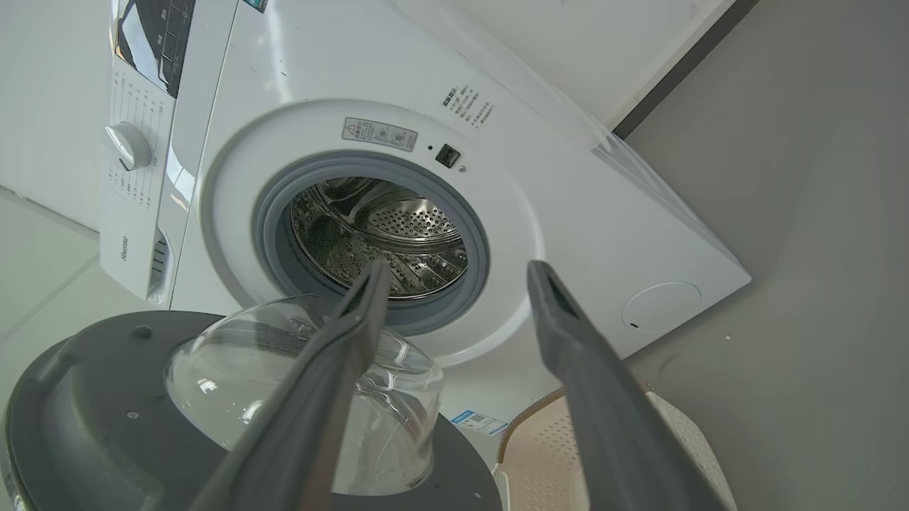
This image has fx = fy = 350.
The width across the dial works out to 0.042m.
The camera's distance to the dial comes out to 0.406m.
